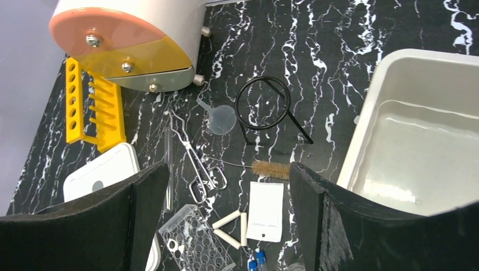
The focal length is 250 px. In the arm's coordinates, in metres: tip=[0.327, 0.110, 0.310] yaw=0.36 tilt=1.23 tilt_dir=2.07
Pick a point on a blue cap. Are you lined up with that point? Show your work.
Blue cap: at (260, 254)
Where the gripper would land if lowered vertically: (299, 201)
Error right in the image ≈ -0.069 m
Error up in the image ≈ -0.082 m
Image right, in the arm's axes = (cos(yaw), sin(yaw)) = (cos(0.36), sin(0.36)) = (0.936, 0.352)
Image up, in the arm's axes = (-sin(yaw), cos(yaw)) = (-0.352, 0.936)
Move = error right * image right + error up * image up = -0.069 * (0.936, 0.352) + (-0.082) * (-0.352, 0.936) = (-0.036, -0.101) m
New position = tip + move = (0.327, 0.110) + (-0.036, -0.101) = (0.291, 0.009) m
Length of the move = sqrt((-0.036)^2 + (-0.101)^2) = 0.107 m
Lined up (within 0.02 m)? 0.107 >= 0.02, so no
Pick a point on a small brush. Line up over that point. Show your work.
Small brush: at (271, 169)
Where the gripper would land if lowered vertically: (299, 201)
Error right in the image ≈ -0.039 m
Error up in the image ≈ 0.054 m
Image right, in the arm's axes = (cos(yaw), sin(yaw)) = (cos(0.36), sin(0.36)) = (0.936, 0.352)
Image up, in the arm's axes = (-sin(yaw), cos(yaw)) = (-0.352, 0.936)
Move = error right * image right + error up * image up = -0.039 * (0.936, 0.352) + 0.054 * (-0.352, 0.936) = (-0.056, 0.037) m
New position = tip + move = (0.327, 0.110) + (-0.056, 0.037) = (0.271, 0.147) m
Length of the move = sqrt((-0.056)^2 + 0.037^2) = 0.067 m
Lined up to begin with (within 0.02 m)? 0.067 >= 0.02, so no
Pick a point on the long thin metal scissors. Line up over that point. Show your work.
Long thin metal scissors: at (183, 138)
Where the gripper would land if lowered vertically: (299, 201)
Error right in the image ≈ -0.230 m
Error up in the image ≈ 0.140 m
Image right, in the arm's axes = (cos(yaw), sin(yaw)) = (cos(0.36), sin(0.36)) = (0.936, 0.352)
Image up, in the arm's axes = (-sin(yaw), cos(yaw)) = (-0.352, 0.936)
Move = error right * image right + error up * image up = -0.230 * (0.936, 0.352) + 0.140 * (-0.352, 0.936) = (-0.265, 0.050) m
New position = tip + move = (0.327, 0.110) + (-0.265, 0.050) = (0.062, 0.160) m
Length of the move = sqrt((-0.265)^2 + 0.050^2) = 0.270 m
Lined up to begin with (within 0.02 m)? 0.270 >= 0.02, so no
